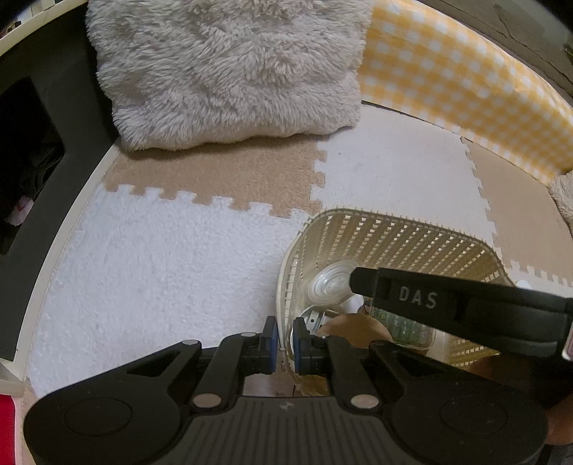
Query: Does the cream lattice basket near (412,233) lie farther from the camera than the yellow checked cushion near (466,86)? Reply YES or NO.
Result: NO
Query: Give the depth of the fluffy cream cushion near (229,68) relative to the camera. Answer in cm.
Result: 22.4 centimeters
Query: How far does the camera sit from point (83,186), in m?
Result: 0.292 meters
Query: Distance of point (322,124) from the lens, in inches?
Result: 12.6 inches
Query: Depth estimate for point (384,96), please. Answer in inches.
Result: 15.5 inches
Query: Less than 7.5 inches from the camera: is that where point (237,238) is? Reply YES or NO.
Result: NO
